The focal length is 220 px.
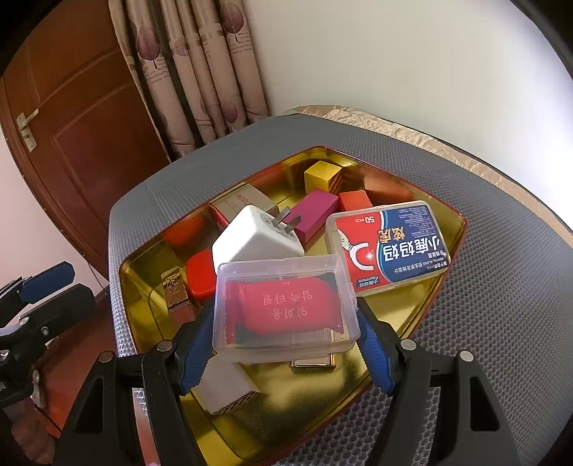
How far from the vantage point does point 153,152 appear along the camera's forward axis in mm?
626

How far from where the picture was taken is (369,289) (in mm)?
135

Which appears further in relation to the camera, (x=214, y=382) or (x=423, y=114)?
(x=423, y=114)

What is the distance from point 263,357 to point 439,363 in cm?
8.0

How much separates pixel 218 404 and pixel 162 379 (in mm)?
66

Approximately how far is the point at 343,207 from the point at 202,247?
0.143m

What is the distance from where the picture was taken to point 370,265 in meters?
0.138

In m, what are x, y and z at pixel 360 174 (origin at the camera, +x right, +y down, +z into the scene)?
(0.076, -0.073, 0.209)

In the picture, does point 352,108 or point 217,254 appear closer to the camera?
point 217,254

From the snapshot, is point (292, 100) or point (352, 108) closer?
point (352, 108)

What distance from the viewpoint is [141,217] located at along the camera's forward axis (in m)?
0.290

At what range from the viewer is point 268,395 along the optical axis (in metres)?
0.128

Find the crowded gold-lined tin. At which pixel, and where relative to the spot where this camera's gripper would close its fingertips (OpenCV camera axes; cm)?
[412, 302], offset (10.0, 0.9, 2.3)

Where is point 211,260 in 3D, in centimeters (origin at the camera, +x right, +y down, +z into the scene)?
(-6.1, 1.2, 17.6)

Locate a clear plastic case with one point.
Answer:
(285,308)

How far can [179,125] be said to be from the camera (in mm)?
585

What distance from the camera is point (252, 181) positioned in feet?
0.697

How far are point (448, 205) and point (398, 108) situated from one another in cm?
38.3

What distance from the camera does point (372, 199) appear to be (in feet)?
0.700
